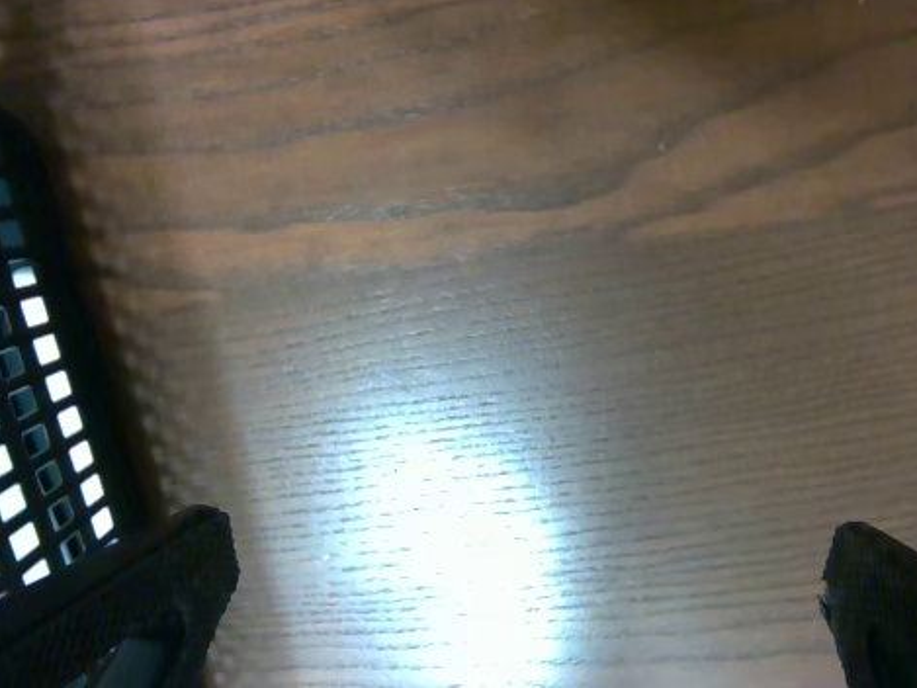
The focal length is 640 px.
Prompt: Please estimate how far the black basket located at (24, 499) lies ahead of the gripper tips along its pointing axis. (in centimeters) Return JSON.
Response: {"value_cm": 7}

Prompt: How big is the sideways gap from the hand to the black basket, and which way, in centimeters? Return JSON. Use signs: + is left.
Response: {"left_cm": 14}

